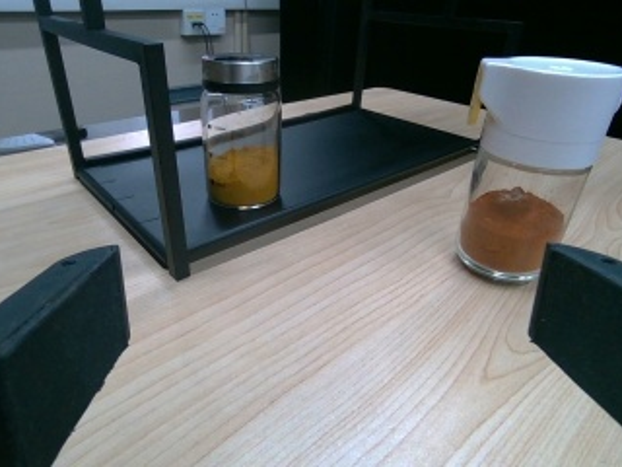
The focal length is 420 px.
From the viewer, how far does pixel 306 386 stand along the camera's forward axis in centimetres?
20.7

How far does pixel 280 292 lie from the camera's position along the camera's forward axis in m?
0.270

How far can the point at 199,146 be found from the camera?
0.477 m

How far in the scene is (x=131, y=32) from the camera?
4.688 ft

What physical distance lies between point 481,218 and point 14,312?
27.3 centimetres

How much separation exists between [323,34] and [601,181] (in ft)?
4.460

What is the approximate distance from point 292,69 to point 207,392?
1.626 metres

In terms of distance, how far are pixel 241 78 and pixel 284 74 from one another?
1452 mm

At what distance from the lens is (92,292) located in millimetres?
74

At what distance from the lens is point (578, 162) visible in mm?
247

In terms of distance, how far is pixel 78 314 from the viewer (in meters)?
0.070

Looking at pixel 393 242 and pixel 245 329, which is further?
pixel 393 242

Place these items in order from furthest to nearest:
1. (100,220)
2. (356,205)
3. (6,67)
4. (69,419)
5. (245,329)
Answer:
(6,67), (356,205), (100,220), (245,329), (69,419)

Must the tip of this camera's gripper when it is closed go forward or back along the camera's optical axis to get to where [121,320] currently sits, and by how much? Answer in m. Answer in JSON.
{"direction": "back", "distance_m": 0.027}

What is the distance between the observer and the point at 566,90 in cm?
22.4

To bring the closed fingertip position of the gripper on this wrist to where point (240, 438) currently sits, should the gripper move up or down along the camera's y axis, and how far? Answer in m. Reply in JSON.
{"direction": "down", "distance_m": 0.082}

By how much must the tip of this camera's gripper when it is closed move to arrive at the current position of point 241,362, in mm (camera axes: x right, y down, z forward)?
(-38, 61, 104)

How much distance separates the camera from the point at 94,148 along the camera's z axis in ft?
1.556

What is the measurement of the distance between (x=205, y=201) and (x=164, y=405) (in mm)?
201

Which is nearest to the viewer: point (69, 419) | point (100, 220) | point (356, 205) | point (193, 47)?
point (69, 419)

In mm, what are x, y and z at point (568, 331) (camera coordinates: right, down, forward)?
(53, 20, 90)

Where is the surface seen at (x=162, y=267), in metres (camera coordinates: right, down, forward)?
(-0.103, 0.024, 0.284)

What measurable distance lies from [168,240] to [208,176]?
3.92 inches

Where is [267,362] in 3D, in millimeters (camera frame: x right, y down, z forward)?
(-23, 67, 218)

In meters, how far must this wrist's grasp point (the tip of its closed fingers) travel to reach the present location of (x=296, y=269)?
0.184

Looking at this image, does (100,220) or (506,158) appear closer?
(506,158)

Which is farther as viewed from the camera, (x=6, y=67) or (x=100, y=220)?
(x=6, y=67)
